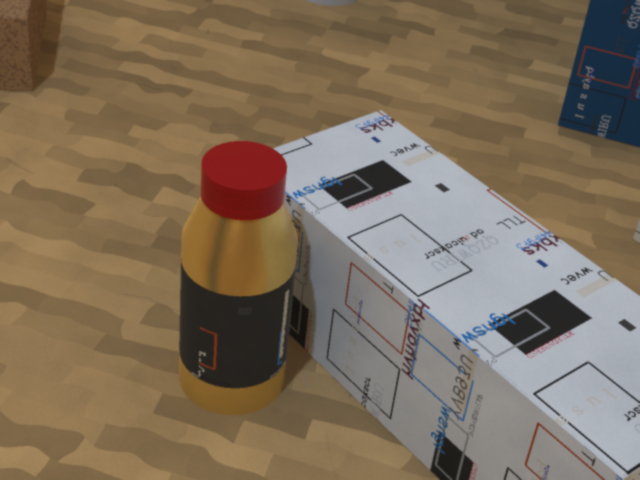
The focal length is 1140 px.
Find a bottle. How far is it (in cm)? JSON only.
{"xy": [237, 281], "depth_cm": 40.3}
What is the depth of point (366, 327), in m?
0.434
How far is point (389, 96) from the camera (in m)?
0.645
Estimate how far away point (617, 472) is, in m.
0.349
